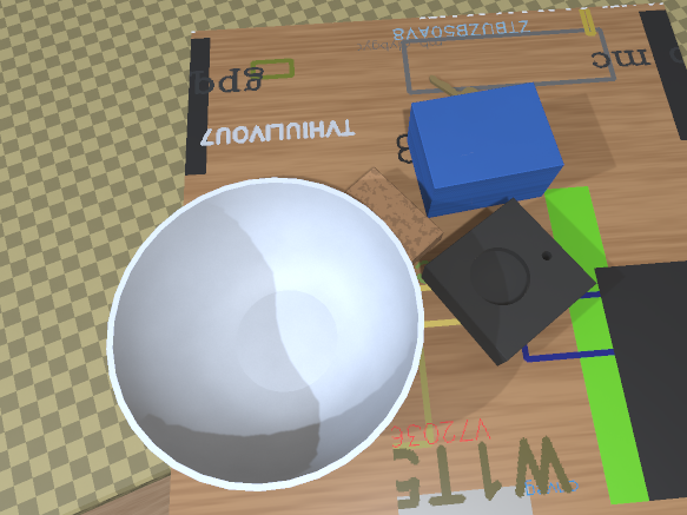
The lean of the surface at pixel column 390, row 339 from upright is 32°.
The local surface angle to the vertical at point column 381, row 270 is 27°.
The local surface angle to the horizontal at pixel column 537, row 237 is 0°.
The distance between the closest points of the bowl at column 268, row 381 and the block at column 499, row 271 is 1.0 inches.
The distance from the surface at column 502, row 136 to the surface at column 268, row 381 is 8.0 inches.
